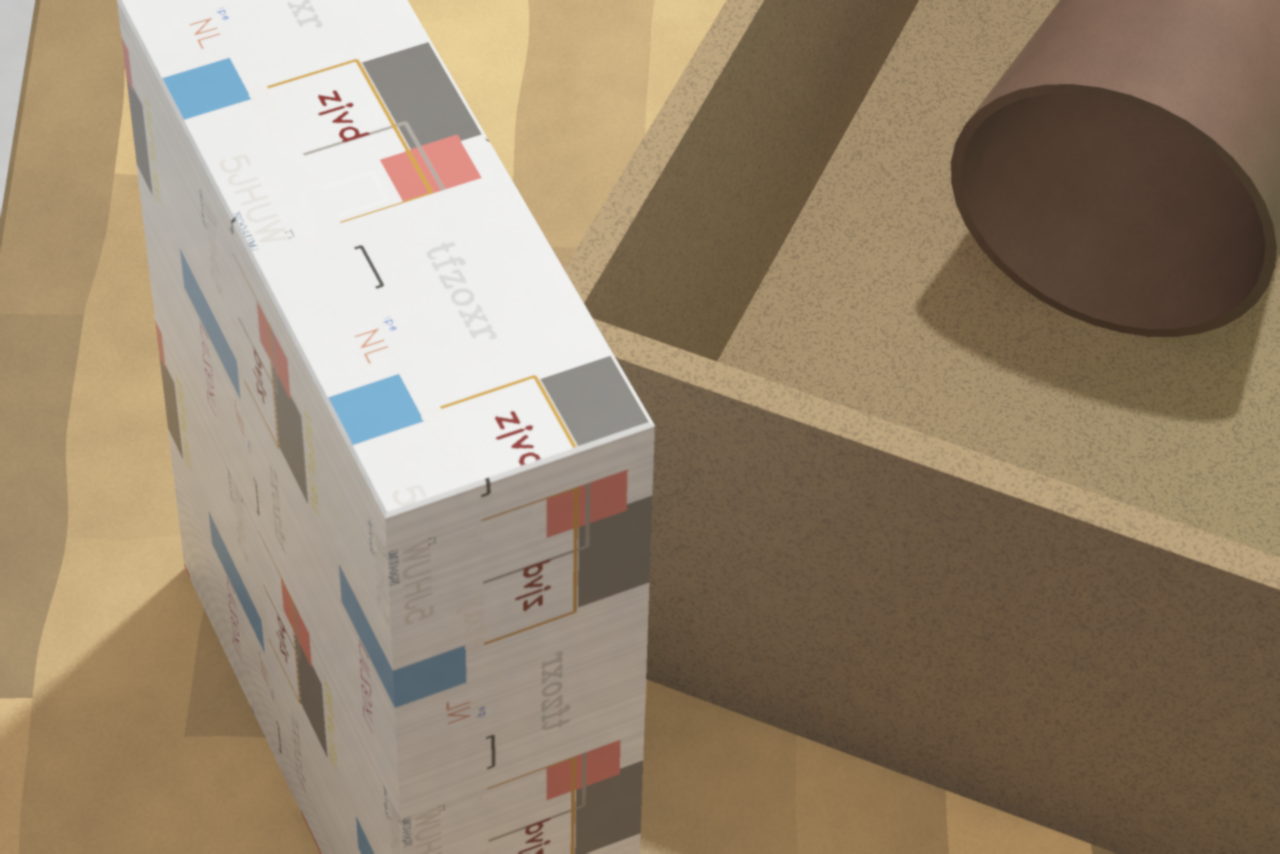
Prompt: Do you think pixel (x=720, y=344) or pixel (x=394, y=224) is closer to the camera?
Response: Pixel (x=394, y=224) is closer.

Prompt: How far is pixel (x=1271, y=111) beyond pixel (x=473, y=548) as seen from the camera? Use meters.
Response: 0.228 meters, approximately.

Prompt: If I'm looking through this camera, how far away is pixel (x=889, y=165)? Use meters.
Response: Maybe 1.090 meters.

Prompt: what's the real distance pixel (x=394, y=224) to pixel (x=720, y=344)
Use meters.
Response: They're about 0.247 meters apart.

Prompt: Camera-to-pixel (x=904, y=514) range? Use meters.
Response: Somewhere near 0.891 meters.

